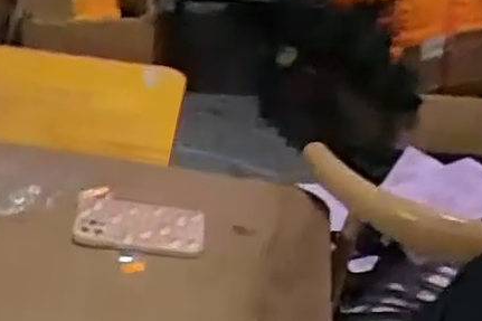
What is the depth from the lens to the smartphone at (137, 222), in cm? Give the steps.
Opposite edges: (75, 214), (204, 231)
Real span across the view ≈ 16.4 cm
Apparent span = √((204 − 75)² + (231 − 214)²) = 130 px
Focal length ≈ 760 px
Distance = focal length × real span ÷ apparent span = 760 × 16.4 ÷ 130 = 95.9 cm
